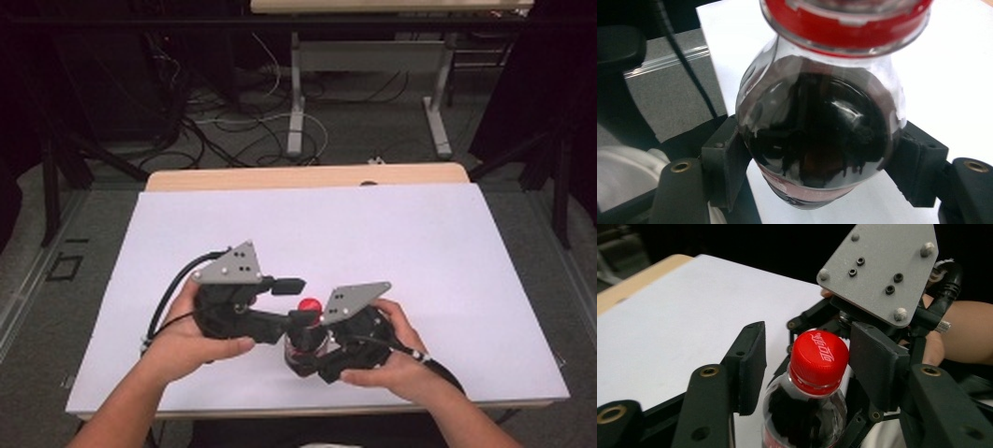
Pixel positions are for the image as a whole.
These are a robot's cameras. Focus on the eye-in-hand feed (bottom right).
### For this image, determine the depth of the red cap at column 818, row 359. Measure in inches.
It's roughly 4.1 in from the lens.

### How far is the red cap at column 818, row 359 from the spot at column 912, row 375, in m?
Around 0.046 m.

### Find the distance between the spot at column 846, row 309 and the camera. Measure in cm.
Estimated at 12.5 cm.

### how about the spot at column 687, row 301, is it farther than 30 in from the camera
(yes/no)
No.

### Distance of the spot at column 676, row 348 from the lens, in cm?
Roughly 36.4 cm from the viewpoint.

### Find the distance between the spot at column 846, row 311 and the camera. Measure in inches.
Looks like 4.9 in.

